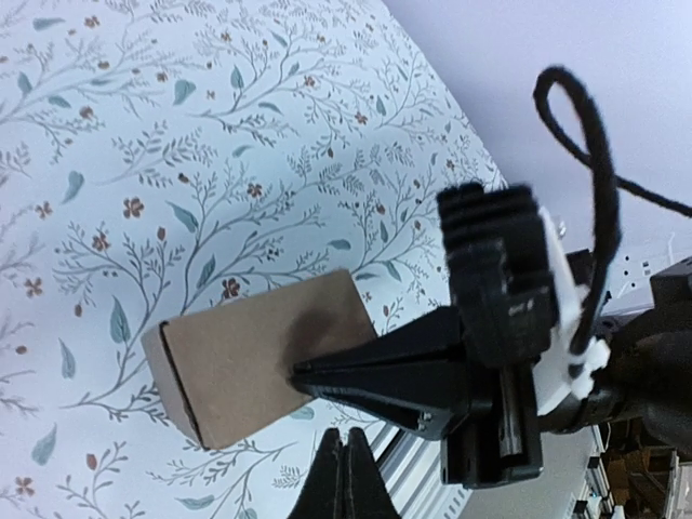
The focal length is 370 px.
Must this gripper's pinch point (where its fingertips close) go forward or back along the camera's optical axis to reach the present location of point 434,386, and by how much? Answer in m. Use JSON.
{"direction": "forward", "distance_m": 0.040}

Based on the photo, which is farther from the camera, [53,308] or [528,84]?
[528,84]

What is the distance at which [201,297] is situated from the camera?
0.838 ft

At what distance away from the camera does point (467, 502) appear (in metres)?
0.349

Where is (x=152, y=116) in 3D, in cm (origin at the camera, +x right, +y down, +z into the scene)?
(-15.8, -11.5, 26.5)

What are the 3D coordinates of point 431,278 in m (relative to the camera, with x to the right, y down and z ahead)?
(0.102, 0.028, 0.411)

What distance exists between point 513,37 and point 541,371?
60.1 cm

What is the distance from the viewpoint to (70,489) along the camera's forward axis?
0.159 metres

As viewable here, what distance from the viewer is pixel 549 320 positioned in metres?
0.080

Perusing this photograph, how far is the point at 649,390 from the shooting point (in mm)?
121

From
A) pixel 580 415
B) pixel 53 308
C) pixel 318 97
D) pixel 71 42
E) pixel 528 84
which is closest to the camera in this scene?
pixel 580 415

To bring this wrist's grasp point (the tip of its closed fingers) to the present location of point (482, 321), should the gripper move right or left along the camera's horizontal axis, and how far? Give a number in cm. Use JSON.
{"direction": "right", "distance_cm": 3.3}

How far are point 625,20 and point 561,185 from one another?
0.331m

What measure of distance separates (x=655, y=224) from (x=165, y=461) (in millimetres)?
812

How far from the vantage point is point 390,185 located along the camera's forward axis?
41.2 centimetres

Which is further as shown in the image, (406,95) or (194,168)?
(406,95)

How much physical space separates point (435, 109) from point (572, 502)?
0.773 metres

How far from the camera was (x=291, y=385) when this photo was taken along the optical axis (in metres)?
0.167

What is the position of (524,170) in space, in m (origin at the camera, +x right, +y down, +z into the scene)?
(0.347, -0.160, 0.633)

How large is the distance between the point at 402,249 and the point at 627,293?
30.7 cm

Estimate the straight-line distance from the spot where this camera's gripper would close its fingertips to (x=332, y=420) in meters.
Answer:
0.214

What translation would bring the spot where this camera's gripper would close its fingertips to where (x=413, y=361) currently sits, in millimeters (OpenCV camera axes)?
(29, -8, 53)

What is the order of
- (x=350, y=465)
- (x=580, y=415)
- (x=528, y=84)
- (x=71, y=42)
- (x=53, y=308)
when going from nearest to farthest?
(x=350, y=465)
(x=580, y=415)
(x=53, y=308)
(x=71, y=42)
(x=528, y=84)

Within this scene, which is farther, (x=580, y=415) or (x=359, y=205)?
(x=359, y=205)

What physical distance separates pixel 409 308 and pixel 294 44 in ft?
1.083

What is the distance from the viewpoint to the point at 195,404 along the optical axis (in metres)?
0.137

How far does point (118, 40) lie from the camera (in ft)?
0.843
